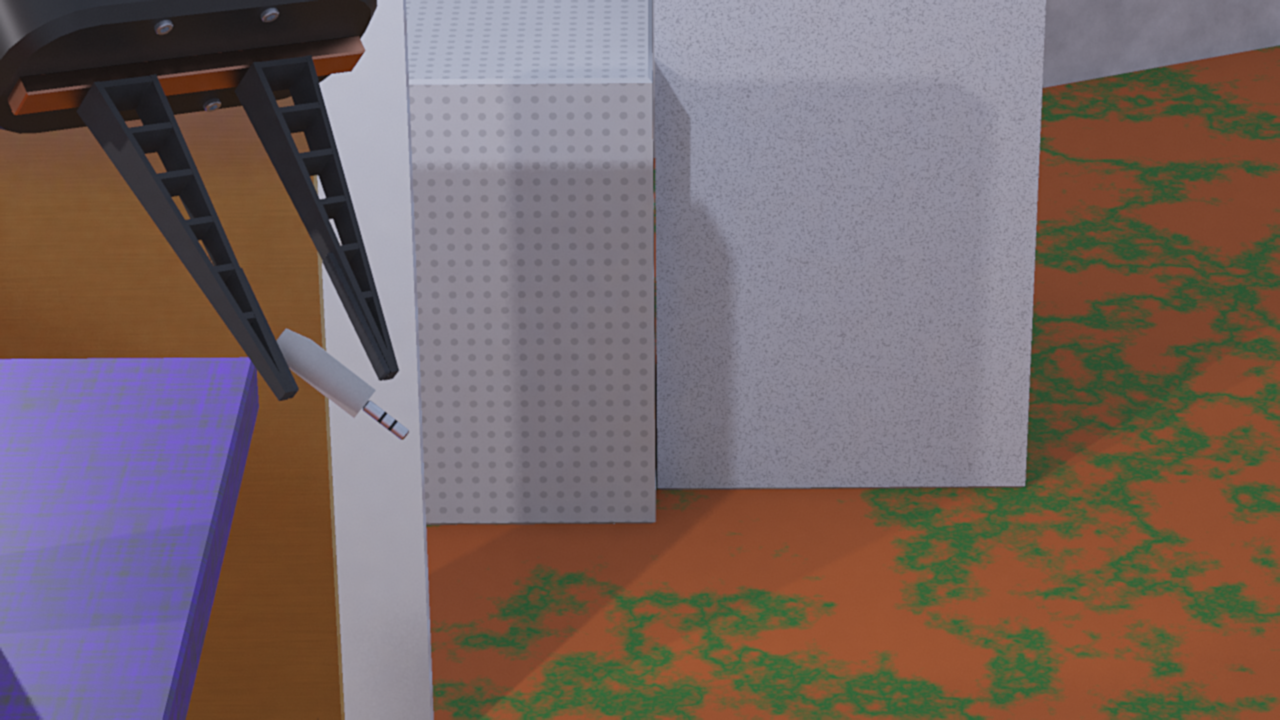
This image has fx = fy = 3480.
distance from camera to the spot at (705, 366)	3.55 meters
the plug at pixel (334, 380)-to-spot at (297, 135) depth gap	0.97 meters
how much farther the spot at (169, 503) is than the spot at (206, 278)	0.64 meters
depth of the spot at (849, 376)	3.55 meters
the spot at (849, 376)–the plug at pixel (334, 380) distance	2.64 meters
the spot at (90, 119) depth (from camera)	0.95 meters
